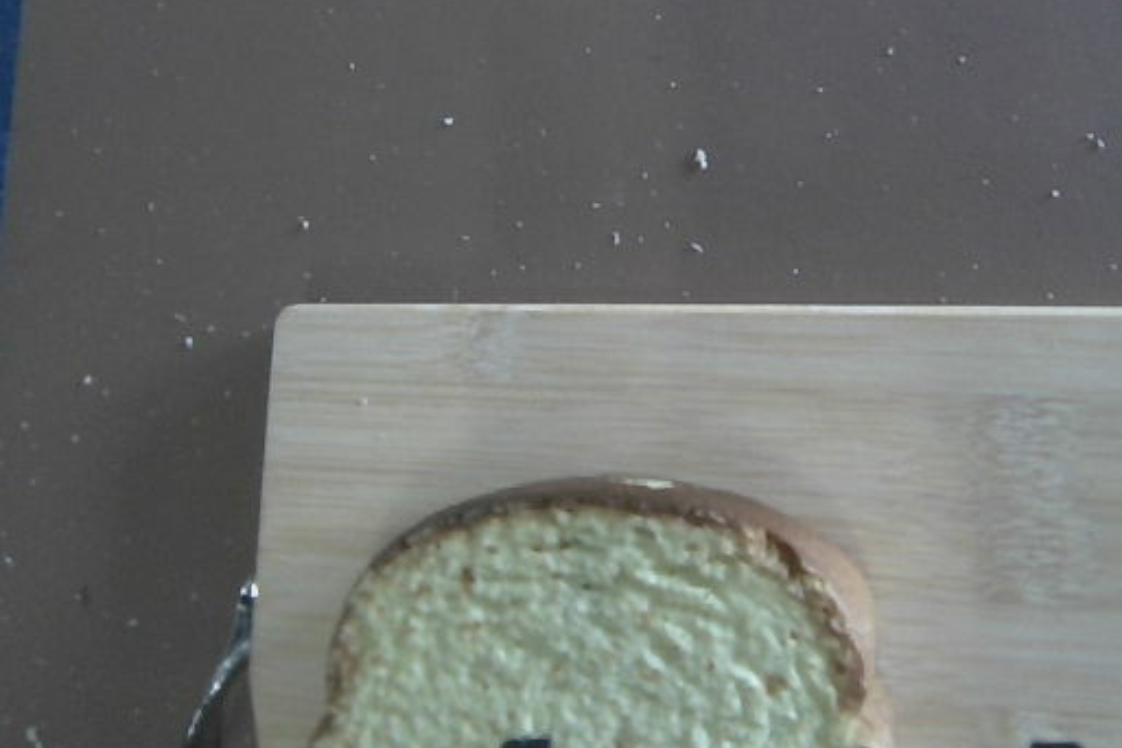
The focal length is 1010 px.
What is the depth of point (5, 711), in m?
0.247
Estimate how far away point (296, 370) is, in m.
0.225
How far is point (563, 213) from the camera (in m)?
0.236
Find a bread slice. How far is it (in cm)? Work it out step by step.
Location: (615, 617)
Edge pixels: (342, 618), (871, 618)
Size in pixels = 871 - 342 = 529 px
Real size ~ 10.0 cm
Depth = focal length * real size / size in pixels = 1010 * 10.0 / 529 = 19.1 cm
